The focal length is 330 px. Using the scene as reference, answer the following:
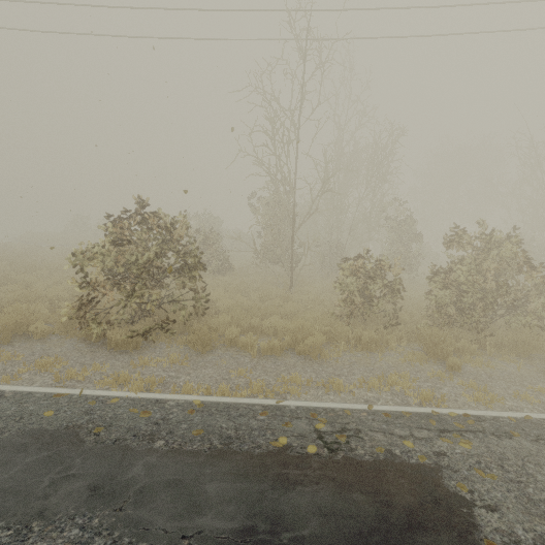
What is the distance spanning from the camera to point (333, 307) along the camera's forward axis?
11504 mm

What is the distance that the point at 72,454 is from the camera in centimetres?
400

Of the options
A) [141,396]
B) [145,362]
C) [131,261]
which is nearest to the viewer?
[141,396]

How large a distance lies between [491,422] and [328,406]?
8.06 feet

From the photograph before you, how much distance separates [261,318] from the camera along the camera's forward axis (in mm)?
10521

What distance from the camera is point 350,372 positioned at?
22.6 ft

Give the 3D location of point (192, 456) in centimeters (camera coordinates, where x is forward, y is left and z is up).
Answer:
(400, 90, -212)

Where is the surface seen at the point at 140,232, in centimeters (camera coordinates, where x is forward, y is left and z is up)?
(850, 327, 102)

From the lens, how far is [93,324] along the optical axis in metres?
7.78

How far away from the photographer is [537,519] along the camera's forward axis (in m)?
3.18

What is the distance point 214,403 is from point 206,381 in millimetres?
1080

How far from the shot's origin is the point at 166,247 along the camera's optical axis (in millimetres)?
8530

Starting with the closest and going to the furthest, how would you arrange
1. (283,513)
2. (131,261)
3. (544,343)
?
(283,513) < (131,261) < (544,343)

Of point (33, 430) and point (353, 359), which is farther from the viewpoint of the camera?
point (353, 359)

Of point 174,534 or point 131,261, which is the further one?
point 131,261

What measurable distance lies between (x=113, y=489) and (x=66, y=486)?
1.52 ft

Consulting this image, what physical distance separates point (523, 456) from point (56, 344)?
8.82 m

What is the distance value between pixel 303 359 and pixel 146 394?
10.9ft

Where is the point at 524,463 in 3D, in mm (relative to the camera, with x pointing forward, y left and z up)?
(3976, -3105, -2341)

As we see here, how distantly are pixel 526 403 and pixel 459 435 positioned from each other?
237 centimetres

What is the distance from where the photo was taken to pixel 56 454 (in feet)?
13.1

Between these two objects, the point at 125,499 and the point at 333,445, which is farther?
the point at 333,445
